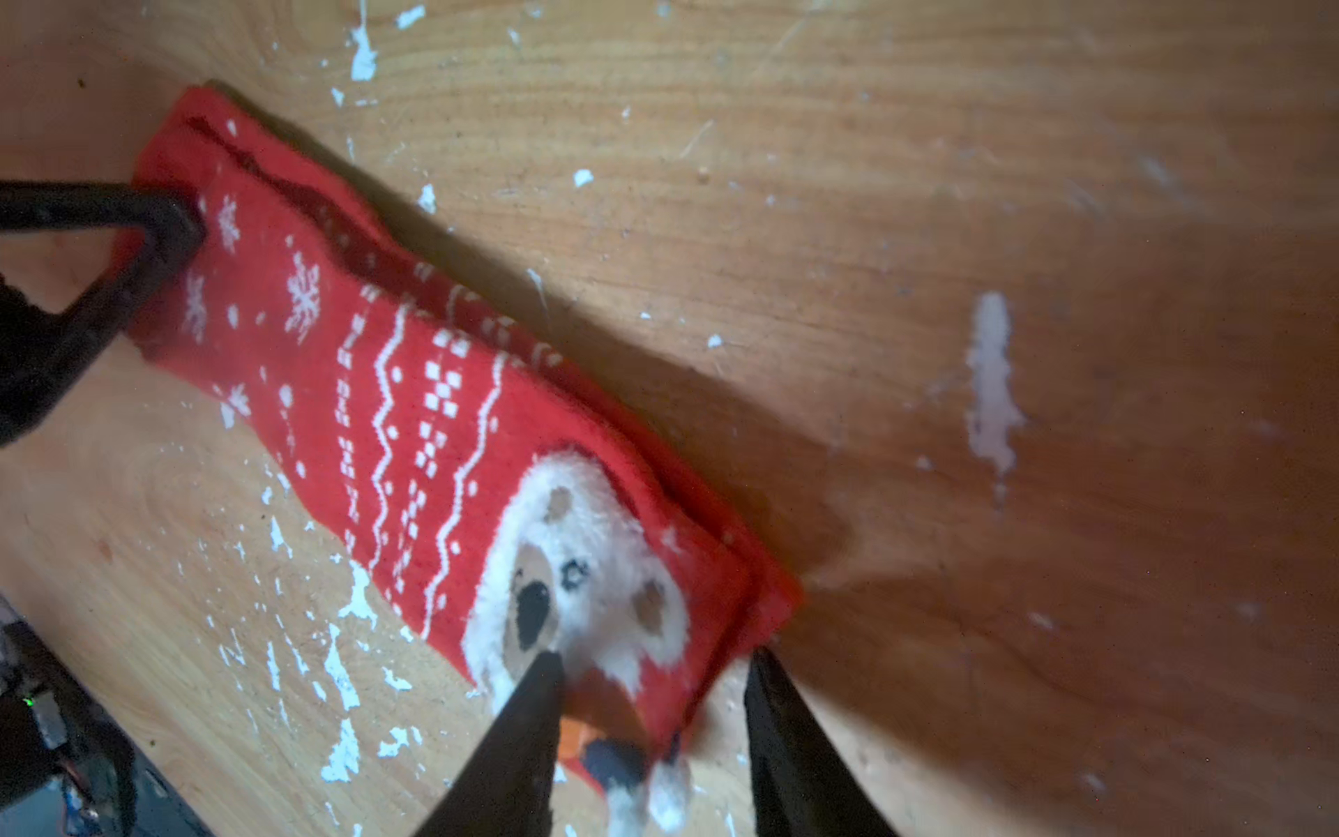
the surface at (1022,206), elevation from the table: 0 mm
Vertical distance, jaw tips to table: 17 mm
